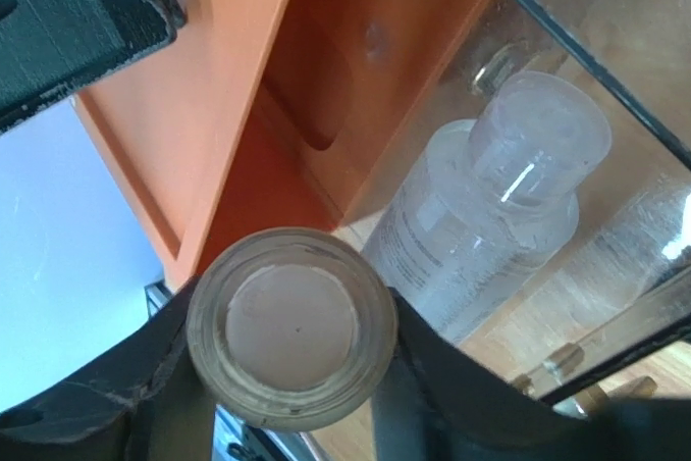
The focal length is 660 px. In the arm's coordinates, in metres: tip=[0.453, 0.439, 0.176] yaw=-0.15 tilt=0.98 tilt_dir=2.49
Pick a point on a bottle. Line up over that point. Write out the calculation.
Bottle: at (530, 138)
Going straight down, the gripper lands at: (645, 139)
Gap right in the picture: about 0.019 m (measured in the arm's xy plane; from this camera angle, the point appears left of the landing spot)
Gap up in the picture: about 0.029 m
Picture right, in the arm's axes = (cos(yaw), sin(yaw)) = (cos(-0.15), sin(-0.15)) = (0.989, -0.149)
Picture up, in the arm's axes = (-sin(yaw), cos(yaw)) = (0.149, 0.989)
Move = gap right * picture right + gap up * picture up = 0.019 * (0.989, -0.149) + 0.029 * (0.149, 0.989) = (0.023, 0.026) m
New position = tip + move = (0.453, 0.439) + (0.023, 0.026) = (0.476, 0.465) m
Length of the move = sqrt(0.023^2 + 0.026^2) = 0.035 m
Lined up before moving (within 0.02 m)? 0.035 >= 0.02, so no
